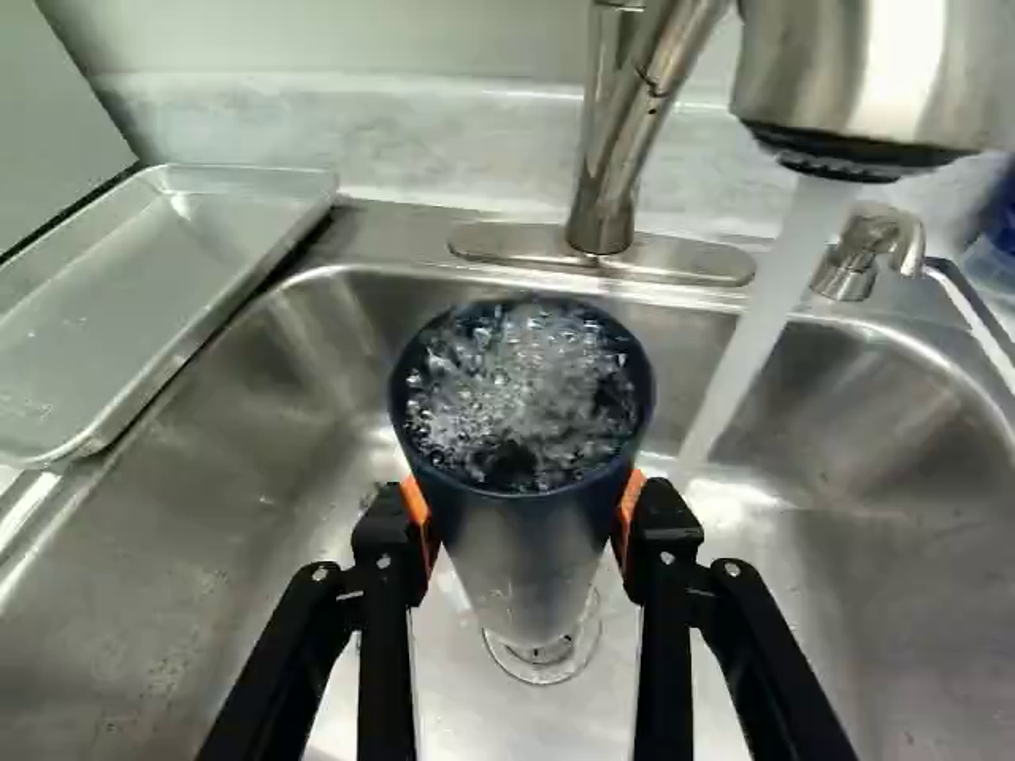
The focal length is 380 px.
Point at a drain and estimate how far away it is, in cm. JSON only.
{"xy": [551, 665], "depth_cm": 33.8}
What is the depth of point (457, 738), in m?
0.31
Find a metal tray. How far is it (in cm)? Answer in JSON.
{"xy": [118, 294], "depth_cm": 30.7}
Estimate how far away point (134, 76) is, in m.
0.36
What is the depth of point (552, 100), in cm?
31.4
